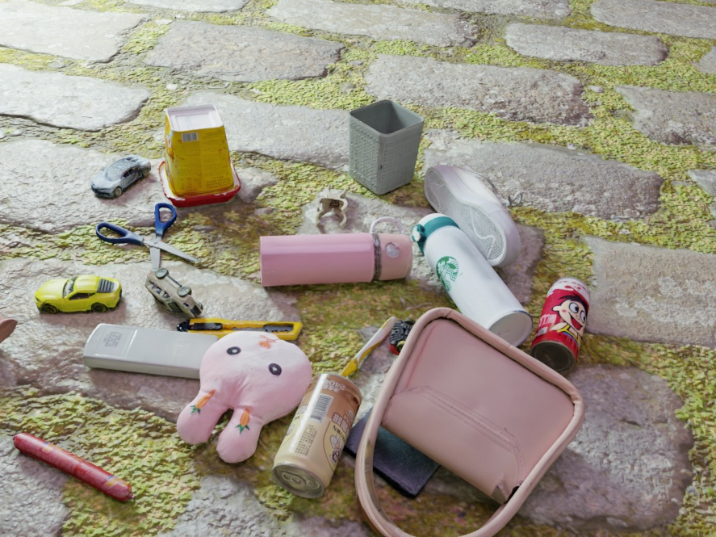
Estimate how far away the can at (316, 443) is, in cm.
74.3
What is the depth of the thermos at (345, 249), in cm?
97.3
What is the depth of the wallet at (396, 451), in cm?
78.0
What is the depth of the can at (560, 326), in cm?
90.0
